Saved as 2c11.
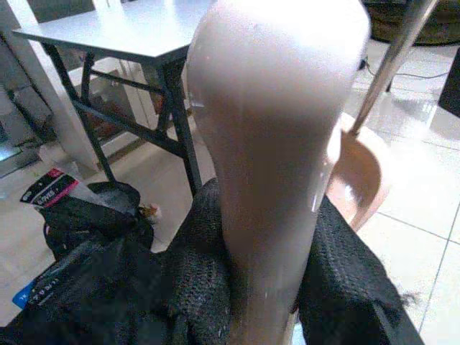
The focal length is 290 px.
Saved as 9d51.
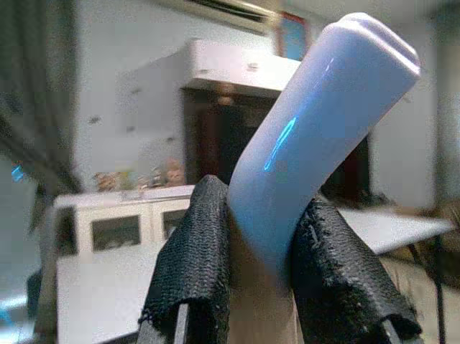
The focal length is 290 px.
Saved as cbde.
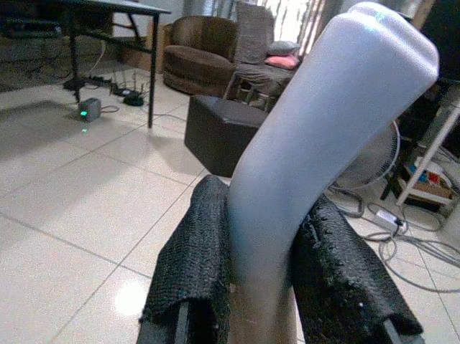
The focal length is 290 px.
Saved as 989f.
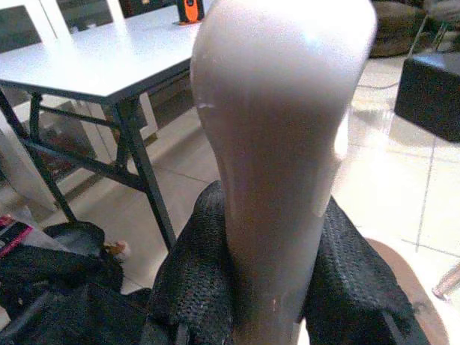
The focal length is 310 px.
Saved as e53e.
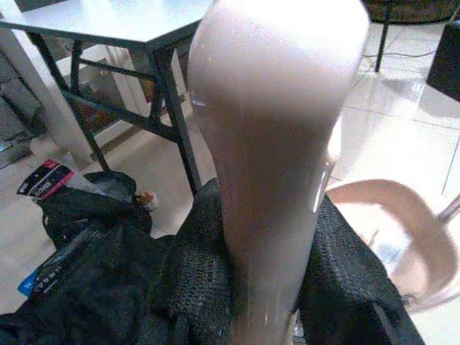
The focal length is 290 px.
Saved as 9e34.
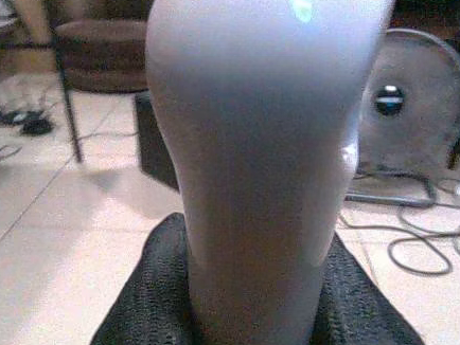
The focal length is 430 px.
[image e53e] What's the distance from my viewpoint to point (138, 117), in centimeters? Around 75.6 cm.
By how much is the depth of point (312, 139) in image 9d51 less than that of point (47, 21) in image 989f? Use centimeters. 114.3 cm.
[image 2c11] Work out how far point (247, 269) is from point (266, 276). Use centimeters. Around 0.4 cm.
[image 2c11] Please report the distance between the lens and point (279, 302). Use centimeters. Around 6.7 cm.
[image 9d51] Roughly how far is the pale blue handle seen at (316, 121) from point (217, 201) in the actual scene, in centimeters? Around 3.3 cm.
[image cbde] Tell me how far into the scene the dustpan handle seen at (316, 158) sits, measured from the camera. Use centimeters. Around 6.7 cm.
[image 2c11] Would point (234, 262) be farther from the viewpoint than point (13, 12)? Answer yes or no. No.
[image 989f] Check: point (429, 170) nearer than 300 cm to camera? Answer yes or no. Yes.
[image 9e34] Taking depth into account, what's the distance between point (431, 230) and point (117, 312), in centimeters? Around 129.0 cm.
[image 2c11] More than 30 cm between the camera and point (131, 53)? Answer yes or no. Yes.
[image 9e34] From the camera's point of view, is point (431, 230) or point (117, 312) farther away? Point (431, 230).
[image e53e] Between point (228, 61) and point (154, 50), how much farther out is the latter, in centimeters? Around 42.4 cm.
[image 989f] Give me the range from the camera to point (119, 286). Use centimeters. Around 99.2 cm.
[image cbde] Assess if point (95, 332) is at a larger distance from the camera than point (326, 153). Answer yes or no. Yes.
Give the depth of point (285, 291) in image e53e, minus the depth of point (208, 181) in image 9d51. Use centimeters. -2.8 cm.
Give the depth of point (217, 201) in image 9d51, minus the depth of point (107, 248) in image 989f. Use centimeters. -101.3 cm.
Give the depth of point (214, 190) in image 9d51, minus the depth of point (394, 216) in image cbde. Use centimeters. -124.0 cm.
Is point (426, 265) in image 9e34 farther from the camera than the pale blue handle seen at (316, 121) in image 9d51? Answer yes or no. Yes.
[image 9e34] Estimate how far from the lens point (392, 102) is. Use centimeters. Around 126.3 cm.
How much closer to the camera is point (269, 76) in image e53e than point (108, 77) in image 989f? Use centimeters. 47.1 cm.
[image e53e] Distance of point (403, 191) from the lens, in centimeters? Around 48.2 cm.
